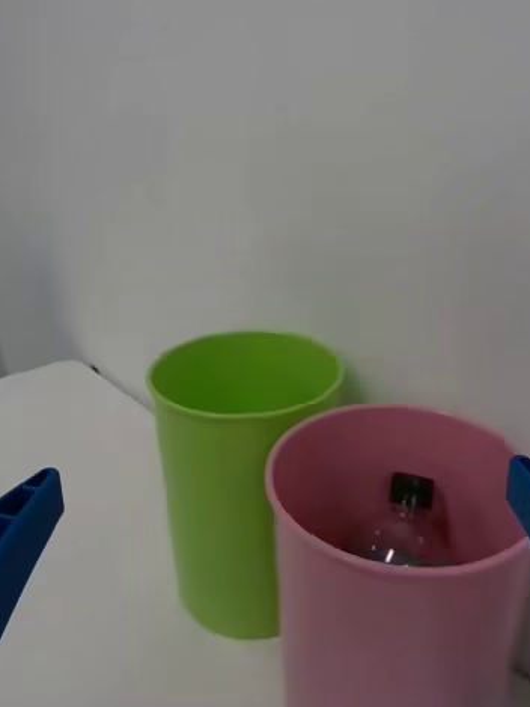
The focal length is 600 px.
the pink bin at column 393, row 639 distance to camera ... 0.31 m.
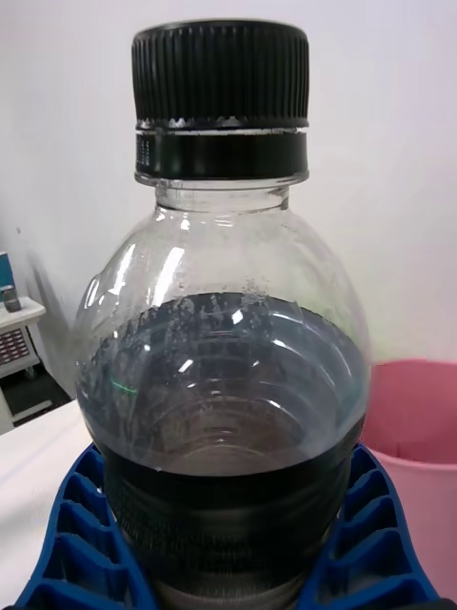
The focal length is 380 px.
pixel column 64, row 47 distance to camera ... 0.91 m.
